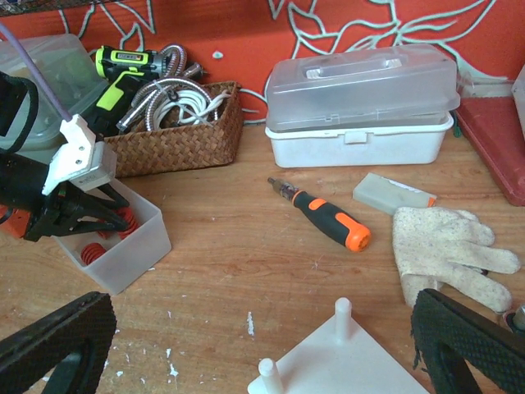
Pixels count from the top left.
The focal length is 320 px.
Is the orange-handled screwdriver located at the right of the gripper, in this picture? Yes.
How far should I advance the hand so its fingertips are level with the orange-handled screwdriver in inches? 10.7
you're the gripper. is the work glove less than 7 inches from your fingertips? No.
